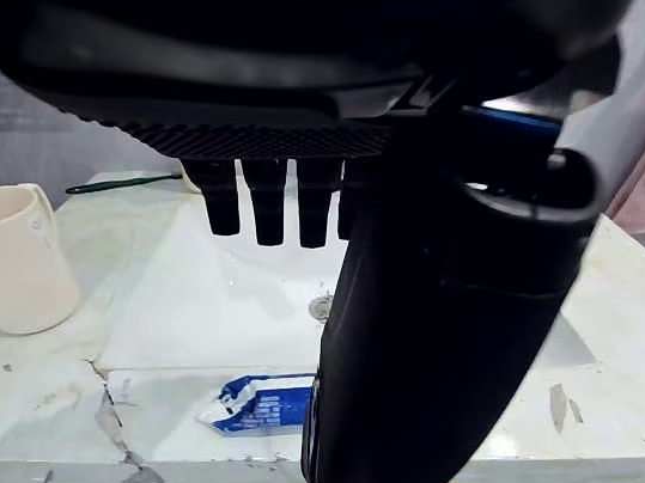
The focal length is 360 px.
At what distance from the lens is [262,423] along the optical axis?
25.0 centimetres

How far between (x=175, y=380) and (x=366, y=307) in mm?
273

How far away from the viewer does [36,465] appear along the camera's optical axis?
230 mm

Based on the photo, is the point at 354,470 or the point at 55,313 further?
the point at 55,313

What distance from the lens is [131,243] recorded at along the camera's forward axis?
1.516 ft

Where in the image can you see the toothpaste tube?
[263,404]

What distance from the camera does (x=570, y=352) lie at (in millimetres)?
303

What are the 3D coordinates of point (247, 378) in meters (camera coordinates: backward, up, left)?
(-0.284, -0.109, 0.060)

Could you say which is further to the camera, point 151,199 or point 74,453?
point 151,199

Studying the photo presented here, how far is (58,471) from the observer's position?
0.233 metres

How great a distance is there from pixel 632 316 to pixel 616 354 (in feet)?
0.211

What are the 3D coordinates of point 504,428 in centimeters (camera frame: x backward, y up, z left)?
(-24.5, -13.0, -12.6)

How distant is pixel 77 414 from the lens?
0.850 feet

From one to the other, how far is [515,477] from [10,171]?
81.6 centimetres

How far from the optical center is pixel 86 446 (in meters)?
0.239

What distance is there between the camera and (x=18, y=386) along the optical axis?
27.7 cm

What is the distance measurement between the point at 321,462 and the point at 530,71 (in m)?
0.089

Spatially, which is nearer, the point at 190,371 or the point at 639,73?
the point at 190,371

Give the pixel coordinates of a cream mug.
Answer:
[6, 258]
